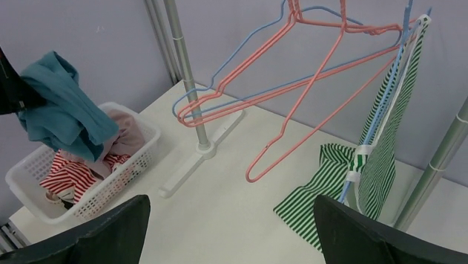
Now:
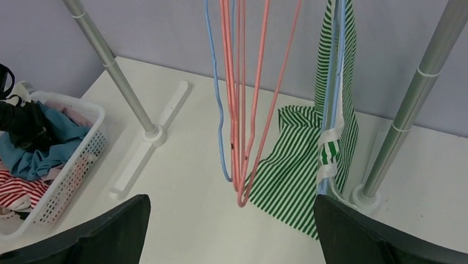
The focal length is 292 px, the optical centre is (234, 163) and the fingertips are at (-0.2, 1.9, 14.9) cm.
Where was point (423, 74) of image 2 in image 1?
[460, 120]
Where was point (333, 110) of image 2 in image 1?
[372, 132]
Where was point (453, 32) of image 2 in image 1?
out of view
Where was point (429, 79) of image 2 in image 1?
[466, 126]
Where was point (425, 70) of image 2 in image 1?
[463, 116]
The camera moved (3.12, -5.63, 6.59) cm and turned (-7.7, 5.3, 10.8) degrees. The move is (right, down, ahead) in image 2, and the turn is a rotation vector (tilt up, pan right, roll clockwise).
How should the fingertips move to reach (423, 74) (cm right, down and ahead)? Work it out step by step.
Same point in image 1: (460, 120)
Lens distortion: small
Without the rotation = (460, 120) rotated by (7.7, -5.3, -10.8) degrees = (412, 44)
Disparity in y = 44 − 74 = -30 px
Pixels from centre = 44 − 163 = -119 px
Depth = (focal length × move down − pixels from centre × move ahead) / disparity = (292 × (-5.63) − (-119) × 6.59) / (-30) = (-1643.96 − (-784.21)) / (-30) = -859.75 / (-30) = 28.7 cm
Right of the camera ≈ 18.8 cm
Down from the camera ≈ -8.8 cm
From the fingertips = (right, down, depth) − fingertips = (18.8, -8.8, 28.7) − (-0.2, 1.9, 14.9) = (19.0, -10.7, 13.8) cm
Between the fingers? no
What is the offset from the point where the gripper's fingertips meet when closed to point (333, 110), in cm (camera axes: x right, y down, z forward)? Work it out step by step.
Same point in image 1: (372, 132)
Lens distortion: small
Without the rotation = (372, 132) rotated by (7.7, -5.3, -10.8) degrees = (332, 71)
Disparity in y = 71 − 110 = -39 px
Pixels from centre = 71 − 163 = -92 px
Depth = (focal length × move down − pixels from centre × move ahead) / disparity = (292 × (-5.63) − (-92) × 6.59) / (-39) = (-1643.96 − (-606.28)) / (-39) = -1037.68 / (-39) = 26.6 cm
Right of the camera = (x − centre x) × depth / focal length = (333 − 234) × 26.6 / 292 = 9.0 cm
Down from the camera = (y − centre y) × depth / focal length = (110 − 163) × 26.6 / 292 = -4.8 cm
From the fingertips = (right, down, depth) − fingertips = (9.0, -4.8, 26.6) − (-0.2, 1.9, 14.9) = (9.2, -6.7, 11.7) cm
Between the fingers? no
